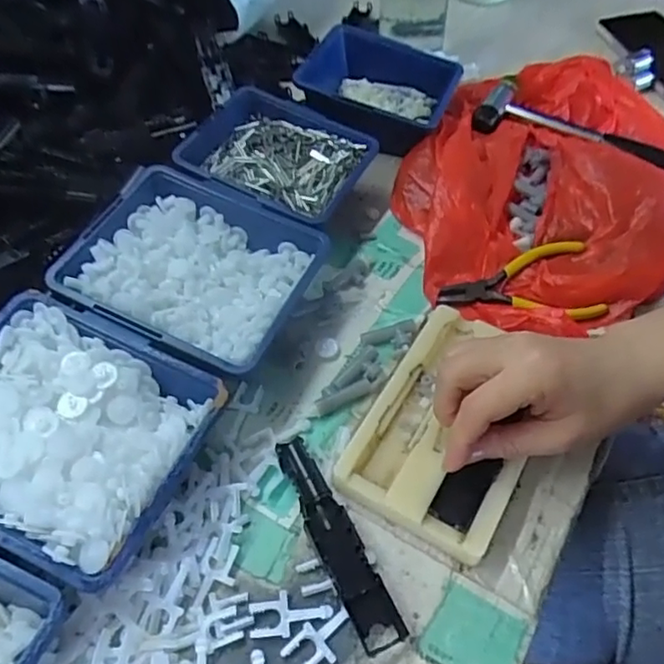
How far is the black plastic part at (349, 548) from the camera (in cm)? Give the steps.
Endpoints: (286, 442), (390, 647)
True size ≈ 12.3 cm
Size in the image = sqrt((390 - 286)^2 + (647 - 442)^2) = 230 px
Focal length ≈ 610 px
Distance from the camera = focal length * true size / size in the image = 610 * 12.3 / 230 = 32.6 cm
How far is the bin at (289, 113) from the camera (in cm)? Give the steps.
Endpoints: (204, 122), (352, 189)
True size ≈ 12.6 cm
Size in the image = sqrt((352 - 204)^2 + (189 - 122)^2) = 162 px
Distance from the camera = focal length * true size / size in the image = 610 * 12.6 / 162 = 47.4 cm
